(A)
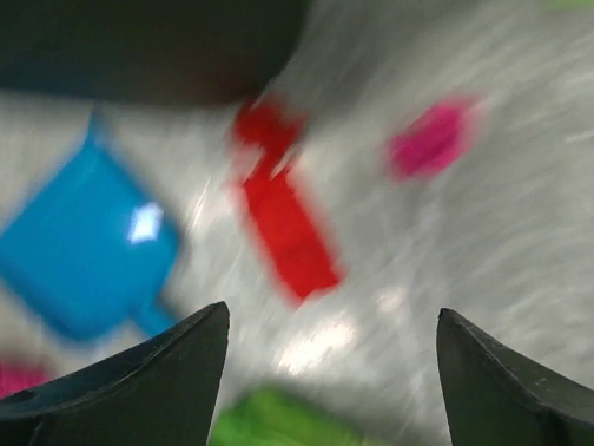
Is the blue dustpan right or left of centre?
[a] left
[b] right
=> a
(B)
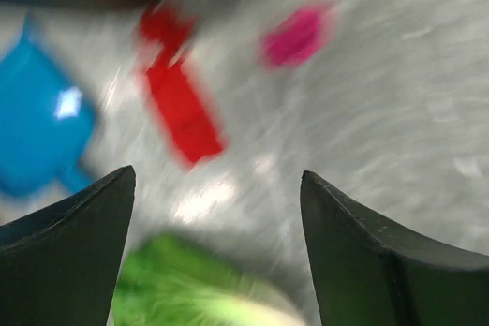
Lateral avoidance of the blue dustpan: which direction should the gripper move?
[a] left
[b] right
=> b
